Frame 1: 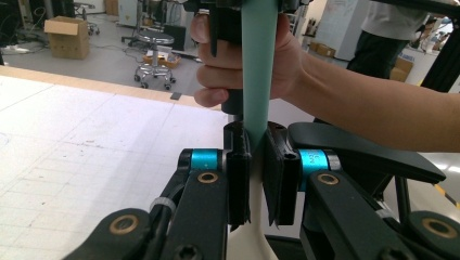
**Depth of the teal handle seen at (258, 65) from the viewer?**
Approx. 8 cm.

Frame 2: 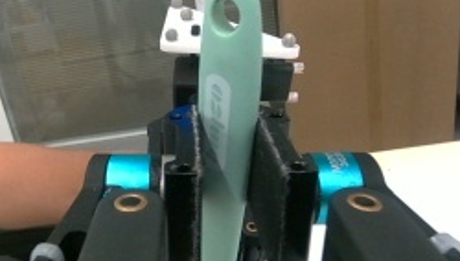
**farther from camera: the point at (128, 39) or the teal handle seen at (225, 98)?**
The point at (128, 39).

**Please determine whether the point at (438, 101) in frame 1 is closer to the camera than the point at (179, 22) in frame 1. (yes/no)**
Yes.

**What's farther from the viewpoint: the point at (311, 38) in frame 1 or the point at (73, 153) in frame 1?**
The point at (311, 38) in frame 1.

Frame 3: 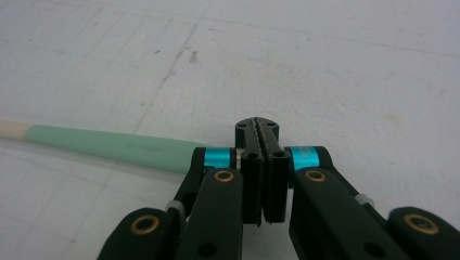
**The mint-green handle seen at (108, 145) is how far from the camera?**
Approx. 12 cm.

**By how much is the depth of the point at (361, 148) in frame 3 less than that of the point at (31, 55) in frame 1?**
226 cm.

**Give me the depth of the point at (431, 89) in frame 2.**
Approx. 194 cm.

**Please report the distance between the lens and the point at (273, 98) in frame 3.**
Approx. 13 cm.

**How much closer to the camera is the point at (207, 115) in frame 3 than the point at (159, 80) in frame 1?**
224 cm.

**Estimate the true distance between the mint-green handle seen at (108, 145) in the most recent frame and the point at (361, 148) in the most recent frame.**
Approx. 12 cm.

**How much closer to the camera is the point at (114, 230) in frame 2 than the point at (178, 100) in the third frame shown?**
7 cm.

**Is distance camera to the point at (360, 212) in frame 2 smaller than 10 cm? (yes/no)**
Yes.

